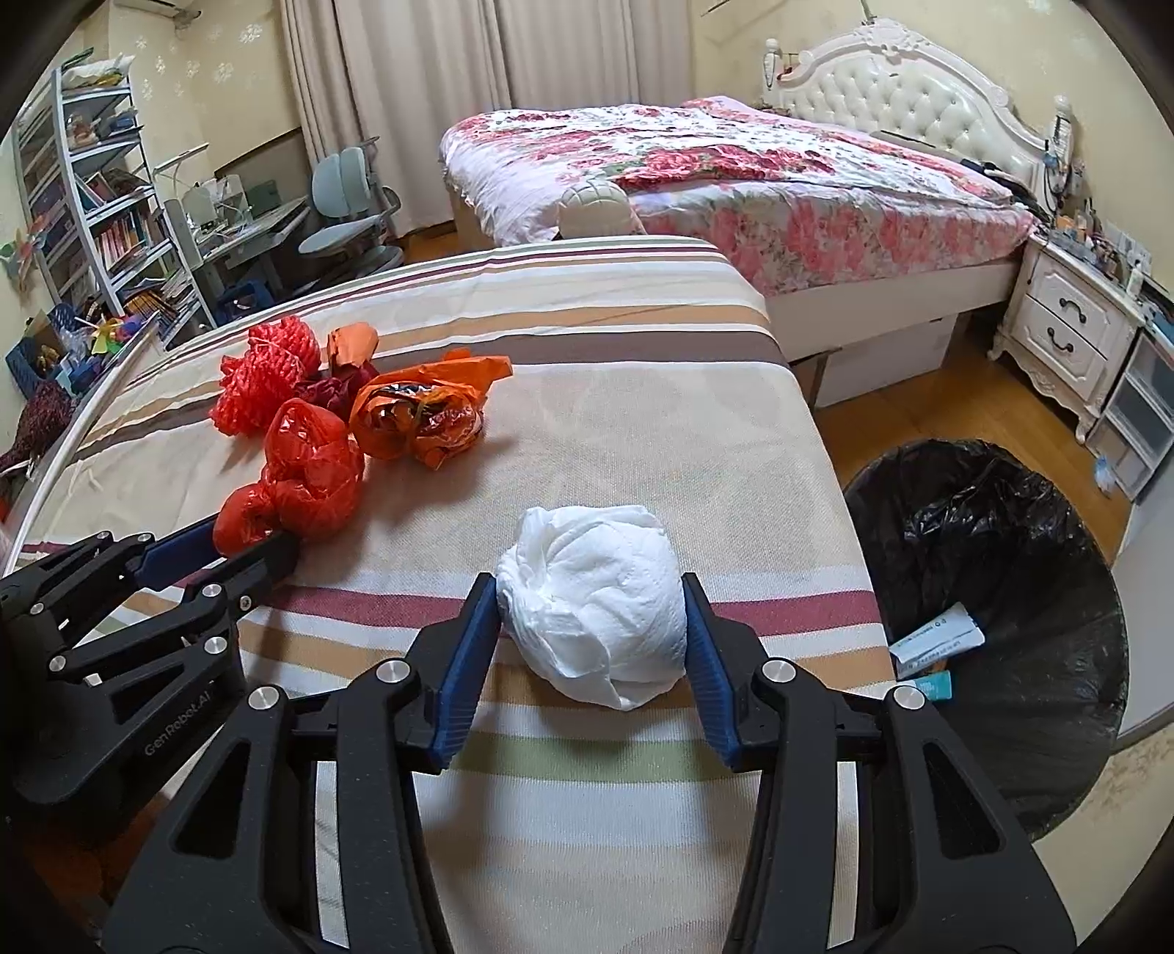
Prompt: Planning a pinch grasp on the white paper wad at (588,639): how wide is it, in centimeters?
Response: 4.4

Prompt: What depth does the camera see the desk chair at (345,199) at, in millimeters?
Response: 1778

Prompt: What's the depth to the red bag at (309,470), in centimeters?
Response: 13.4

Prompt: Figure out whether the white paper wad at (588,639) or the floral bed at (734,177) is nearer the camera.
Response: white paper wad

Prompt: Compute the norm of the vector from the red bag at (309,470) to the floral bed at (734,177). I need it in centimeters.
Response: 68.6

